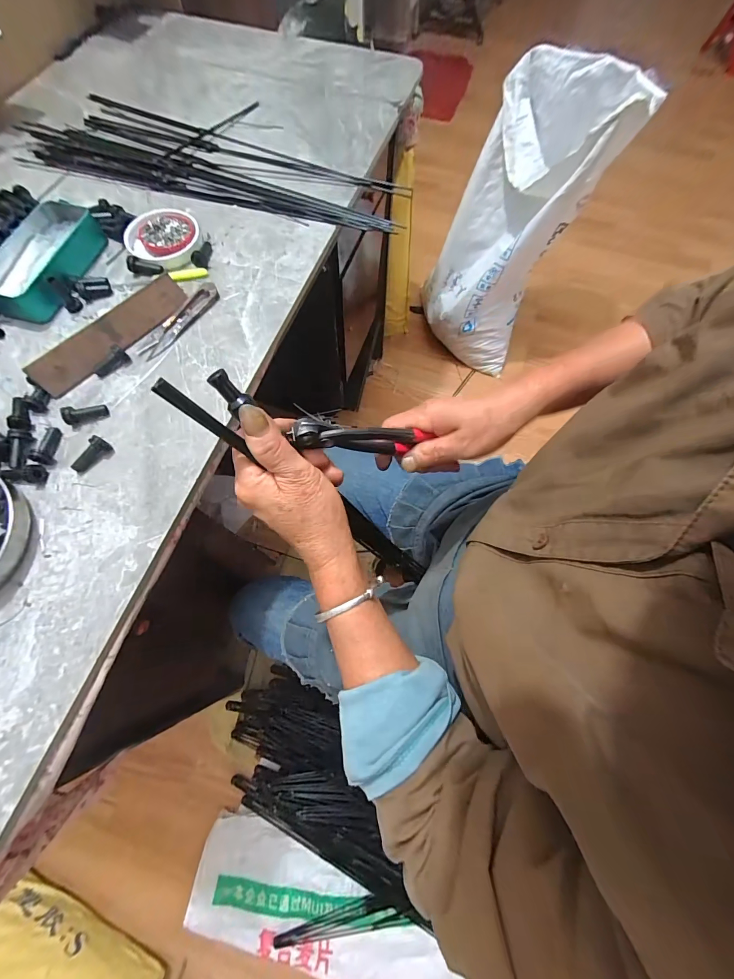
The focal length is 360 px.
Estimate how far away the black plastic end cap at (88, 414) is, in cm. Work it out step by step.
Edge pixels: (61, 417), (110, 414)
True span across the view ≈ 4.9 cm
Span in pixels = √((110 - 61)² + (417 - 414)²) = 49 px
Distance from the camera = focal length × true span / span in pixels = 360 × 4.9 / 49 = 36.0 cm
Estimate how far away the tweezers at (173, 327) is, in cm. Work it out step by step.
Edge pixels: (144, 357), (216, 287)
True span across the view ≈ 11.5 cm
Span in pixels = √((216 - 144)² + (357 - 287)²) = 100 px
Distance from the camera = focal length × true span / span in pixels = 360 × 11.5 / 100 = 41.4 cm
